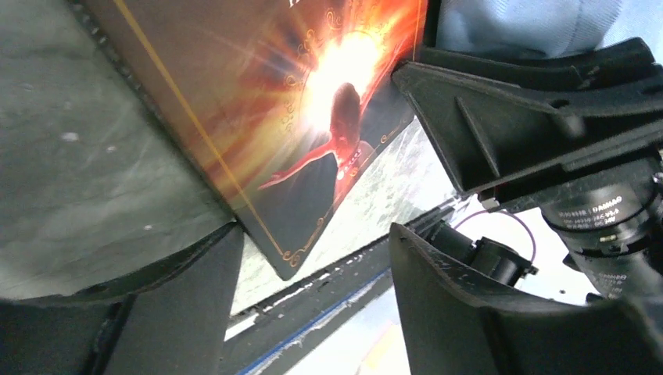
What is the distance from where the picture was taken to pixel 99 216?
0.353 ft

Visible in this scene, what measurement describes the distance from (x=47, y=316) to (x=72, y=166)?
64mm

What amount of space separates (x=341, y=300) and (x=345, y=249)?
0.09 m

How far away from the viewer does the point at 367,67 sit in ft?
0.55

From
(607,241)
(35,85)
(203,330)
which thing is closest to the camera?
(35,85)

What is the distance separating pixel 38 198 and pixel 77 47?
0.04m

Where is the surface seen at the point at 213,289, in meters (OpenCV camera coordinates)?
(-0.037, 0.032, 0.108)

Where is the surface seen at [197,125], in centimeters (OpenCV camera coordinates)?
(-4.5, -2.2, 11.4)

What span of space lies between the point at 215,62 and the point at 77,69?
1.42 inches

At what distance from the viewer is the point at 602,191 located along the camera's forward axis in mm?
173

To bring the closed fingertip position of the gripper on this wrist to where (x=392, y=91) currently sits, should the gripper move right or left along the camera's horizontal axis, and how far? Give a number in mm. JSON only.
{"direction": "right", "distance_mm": 43}

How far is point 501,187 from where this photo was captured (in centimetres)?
19.3

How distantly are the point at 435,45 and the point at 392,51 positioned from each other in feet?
0.14

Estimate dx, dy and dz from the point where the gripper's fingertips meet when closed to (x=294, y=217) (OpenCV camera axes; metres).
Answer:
(-0.014, -0.002, 0.040)

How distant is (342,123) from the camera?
0.18m

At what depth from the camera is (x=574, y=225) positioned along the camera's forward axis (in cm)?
19.1

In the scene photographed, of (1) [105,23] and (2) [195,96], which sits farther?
(2) [195,96]

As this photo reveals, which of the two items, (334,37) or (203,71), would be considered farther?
(334,37)

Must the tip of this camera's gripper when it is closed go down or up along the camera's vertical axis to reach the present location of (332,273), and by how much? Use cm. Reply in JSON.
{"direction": "down", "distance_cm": 5.7}

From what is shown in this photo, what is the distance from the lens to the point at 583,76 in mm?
176

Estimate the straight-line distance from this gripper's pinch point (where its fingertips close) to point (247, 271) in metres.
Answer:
0.07

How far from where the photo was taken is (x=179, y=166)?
4.80 inches

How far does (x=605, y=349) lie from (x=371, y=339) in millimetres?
656

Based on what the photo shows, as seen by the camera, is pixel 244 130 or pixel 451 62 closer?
pixel 244 130

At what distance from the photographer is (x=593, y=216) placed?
18.1 cm

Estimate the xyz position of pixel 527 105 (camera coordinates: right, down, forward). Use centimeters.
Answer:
(9.3, -4.0, 15.8)

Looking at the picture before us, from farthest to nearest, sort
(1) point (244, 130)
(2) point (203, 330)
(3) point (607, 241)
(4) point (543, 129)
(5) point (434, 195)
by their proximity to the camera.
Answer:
1. (5) point (434, 195)
2. (3) point (607, 241)
3. (4) point (543, 129)
4. (1) point (244, 130)
5. (2) point (203, 330)
